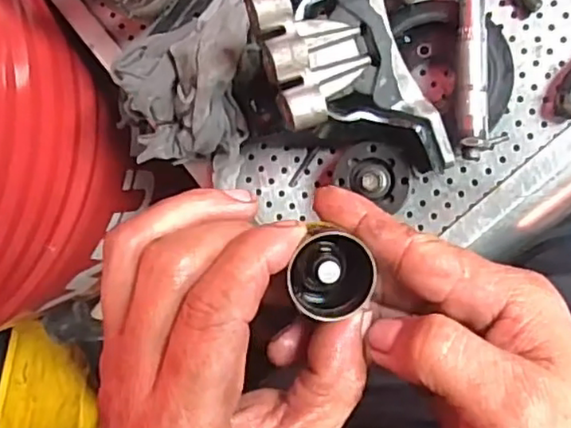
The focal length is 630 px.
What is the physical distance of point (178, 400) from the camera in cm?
20.3

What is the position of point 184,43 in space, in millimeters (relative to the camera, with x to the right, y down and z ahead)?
(-84, -146, 530)

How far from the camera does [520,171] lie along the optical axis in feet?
1.859

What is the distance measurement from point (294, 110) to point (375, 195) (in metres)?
0.152

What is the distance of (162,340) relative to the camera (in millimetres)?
213

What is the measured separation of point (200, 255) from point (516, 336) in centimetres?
10.9

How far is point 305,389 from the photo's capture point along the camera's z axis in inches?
9.17

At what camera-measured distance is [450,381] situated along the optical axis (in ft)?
0.661

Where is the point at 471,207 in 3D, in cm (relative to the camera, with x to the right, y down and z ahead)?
(17.6, -0.8, 58.4)

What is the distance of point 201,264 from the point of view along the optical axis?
0.217 meters

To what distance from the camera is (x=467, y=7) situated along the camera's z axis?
0.528 metres

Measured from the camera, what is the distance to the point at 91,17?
0.649 metres

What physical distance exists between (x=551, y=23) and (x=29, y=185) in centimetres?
52.6

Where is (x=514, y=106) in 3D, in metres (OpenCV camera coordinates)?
(0.216, -0.102, 0.571)

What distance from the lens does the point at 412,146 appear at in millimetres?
553
